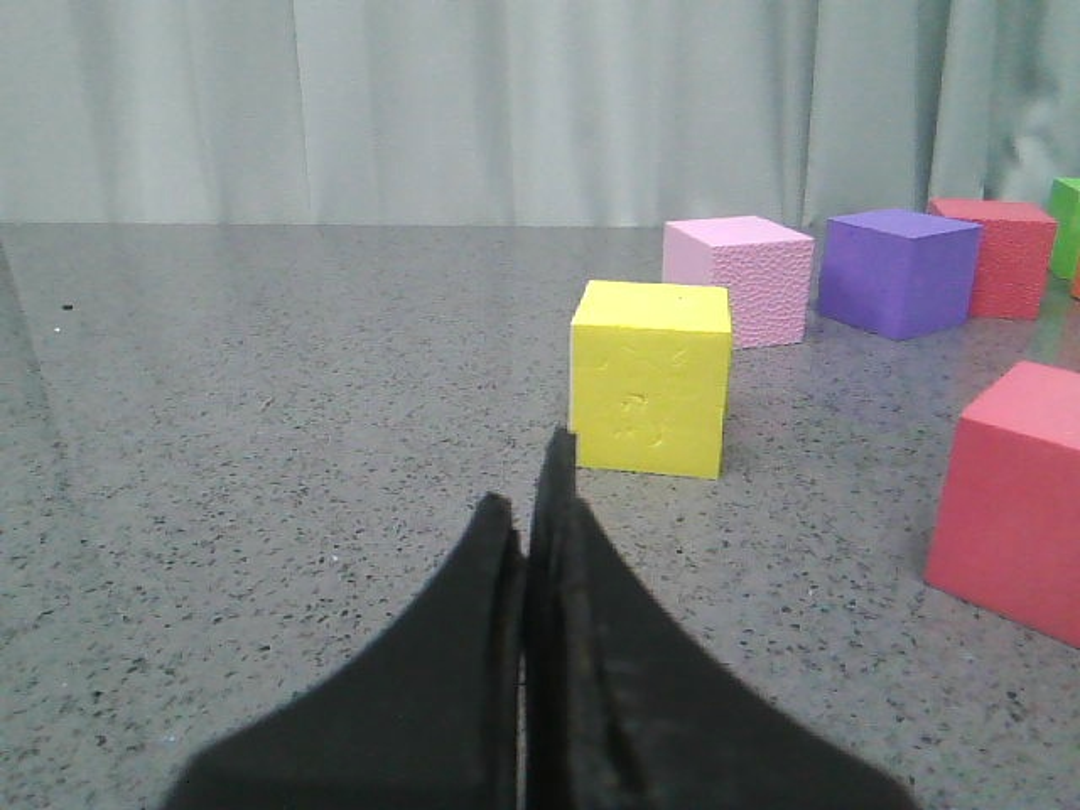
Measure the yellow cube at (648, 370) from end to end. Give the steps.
True size ≈ 8.0 cm
Opposite edges: (640, 471), (656, 284)
Apparent size = √((656 - 640)² + (471 - 284)²) = 188 px
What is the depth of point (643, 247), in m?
0.683
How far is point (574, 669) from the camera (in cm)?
7.8
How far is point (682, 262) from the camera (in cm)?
47.3
